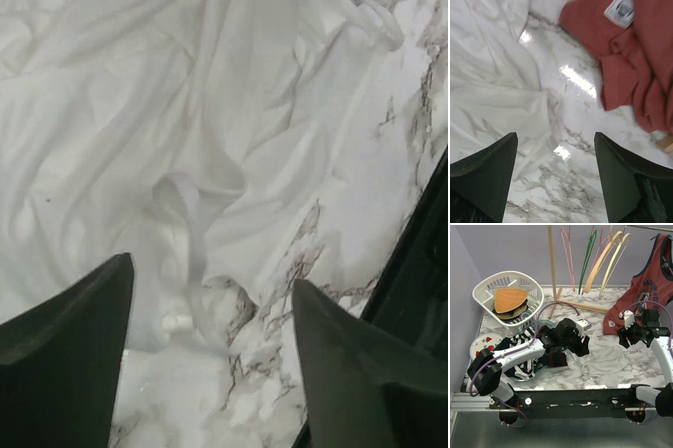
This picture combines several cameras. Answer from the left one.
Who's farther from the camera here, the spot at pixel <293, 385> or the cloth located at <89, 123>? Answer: spot at pixel <293, 385>
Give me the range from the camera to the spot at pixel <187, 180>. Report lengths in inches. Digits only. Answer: 8.6
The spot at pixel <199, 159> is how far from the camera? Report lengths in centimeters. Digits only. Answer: 24.2
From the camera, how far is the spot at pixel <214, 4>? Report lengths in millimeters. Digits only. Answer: 243
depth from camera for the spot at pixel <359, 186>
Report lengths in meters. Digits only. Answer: 0.323
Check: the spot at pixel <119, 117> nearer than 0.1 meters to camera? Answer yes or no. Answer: No.
